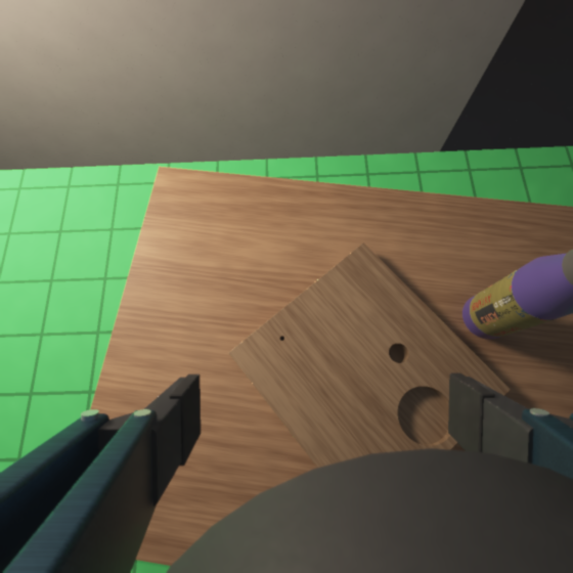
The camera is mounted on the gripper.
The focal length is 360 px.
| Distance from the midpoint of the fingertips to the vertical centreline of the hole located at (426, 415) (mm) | 96 |
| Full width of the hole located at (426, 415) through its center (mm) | 47 |
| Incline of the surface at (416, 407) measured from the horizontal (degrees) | 0 |
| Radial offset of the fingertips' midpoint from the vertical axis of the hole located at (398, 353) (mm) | 88 |
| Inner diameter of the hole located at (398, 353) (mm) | 18 |
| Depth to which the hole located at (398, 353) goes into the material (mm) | 14 |
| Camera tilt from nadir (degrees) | 18 |
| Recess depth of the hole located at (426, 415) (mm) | 10 |
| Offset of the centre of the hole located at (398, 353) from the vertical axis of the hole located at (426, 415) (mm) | 54 |
